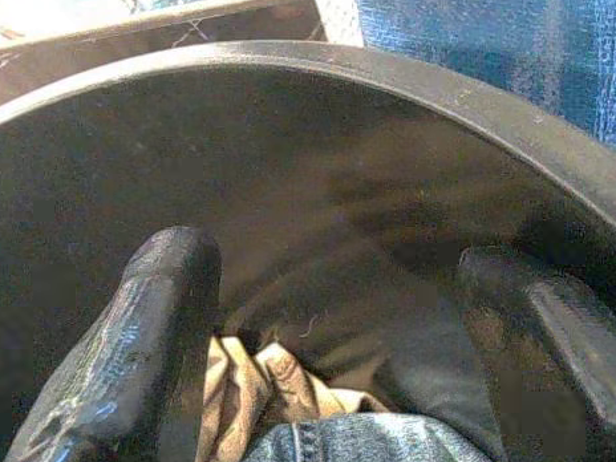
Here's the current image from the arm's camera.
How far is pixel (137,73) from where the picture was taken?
150 millimeters

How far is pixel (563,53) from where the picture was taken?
190 millimeters

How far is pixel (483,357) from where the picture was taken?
100 millimeters

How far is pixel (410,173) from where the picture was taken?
129 millimeters

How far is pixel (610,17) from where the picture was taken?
169 millimeters

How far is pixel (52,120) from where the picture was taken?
169 millimeters

